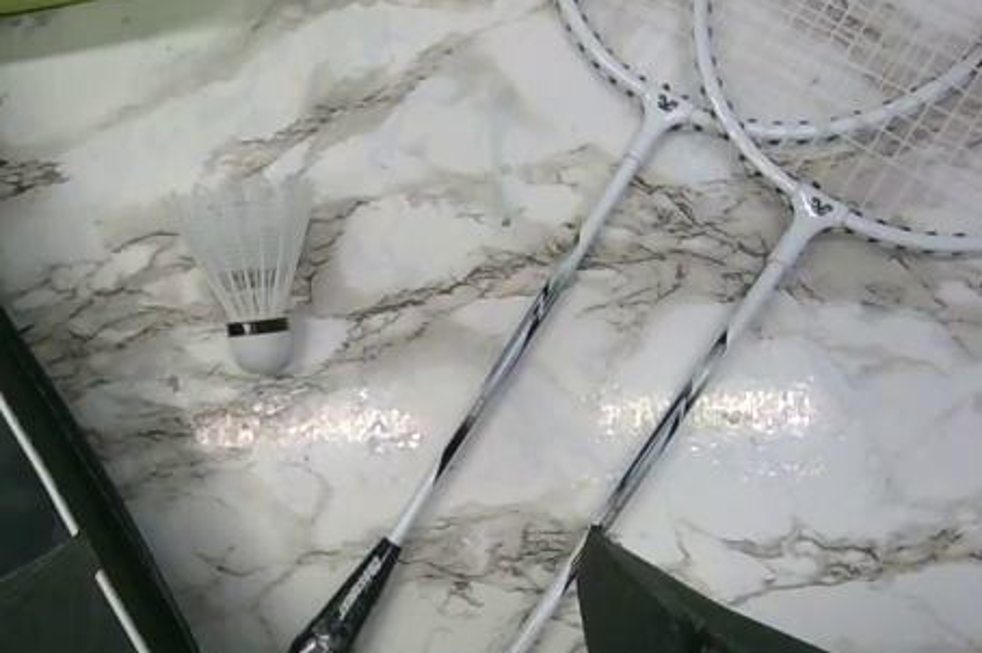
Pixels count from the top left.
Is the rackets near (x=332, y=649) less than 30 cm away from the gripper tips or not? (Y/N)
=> Y
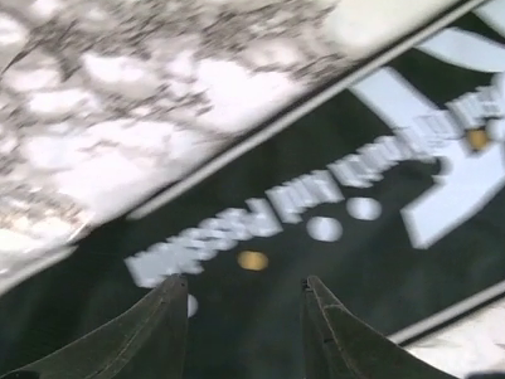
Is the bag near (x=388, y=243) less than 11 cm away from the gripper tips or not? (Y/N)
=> N
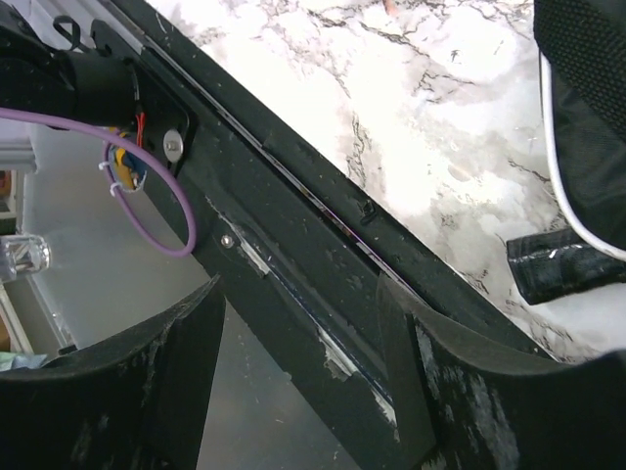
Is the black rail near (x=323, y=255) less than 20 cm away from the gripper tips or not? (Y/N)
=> Y
